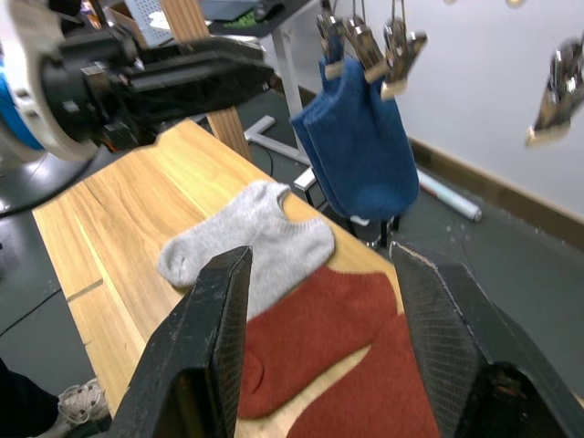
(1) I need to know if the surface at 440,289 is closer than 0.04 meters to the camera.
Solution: no
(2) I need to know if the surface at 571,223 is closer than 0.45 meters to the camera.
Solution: no
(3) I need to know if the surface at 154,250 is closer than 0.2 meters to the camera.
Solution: no
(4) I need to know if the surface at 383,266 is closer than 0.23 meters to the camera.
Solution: no
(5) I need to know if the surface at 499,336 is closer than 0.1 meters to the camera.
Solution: yes
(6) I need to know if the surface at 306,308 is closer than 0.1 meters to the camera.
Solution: no
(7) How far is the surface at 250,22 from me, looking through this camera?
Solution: 1.067 meters
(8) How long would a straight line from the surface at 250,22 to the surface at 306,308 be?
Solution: 0.990 meters
